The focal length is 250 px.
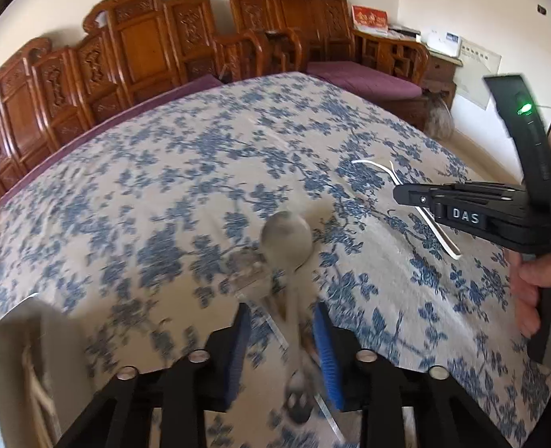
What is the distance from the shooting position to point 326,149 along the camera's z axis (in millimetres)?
308

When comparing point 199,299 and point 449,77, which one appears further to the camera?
point 449,77

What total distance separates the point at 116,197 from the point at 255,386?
283 millimetres

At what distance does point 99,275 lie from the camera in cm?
19.8

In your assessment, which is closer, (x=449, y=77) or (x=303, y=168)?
(x=303, y=168)

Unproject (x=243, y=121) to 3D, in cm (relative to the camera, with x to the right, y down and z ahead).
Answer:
(-5.4, -16.9, 37.6)

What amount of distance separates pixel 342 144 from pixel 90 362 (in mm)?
378

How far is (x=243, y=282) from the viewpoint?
0.179 metres

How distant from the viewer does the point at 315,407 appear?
122 mm

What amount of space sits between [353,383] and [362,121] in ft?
1.286

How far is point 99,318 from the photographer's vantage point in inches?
6.61

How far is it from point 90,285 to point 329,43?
1524mm

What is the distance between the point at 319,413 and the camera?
11.9cm

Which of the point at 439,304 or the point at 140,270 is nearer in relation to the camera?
the point at 439,304

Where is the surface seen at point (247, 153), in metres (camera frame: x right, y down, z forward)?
(-0.036, -0.092, 0.309)

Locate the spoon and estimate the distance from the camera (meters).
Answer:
[286,237], 0.200 meters

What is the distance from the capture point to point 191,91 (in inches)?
34.50

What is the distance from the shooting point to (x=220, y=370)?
7.1 cm

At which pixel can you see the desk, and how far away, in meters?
(164, 177), 0.285 meters
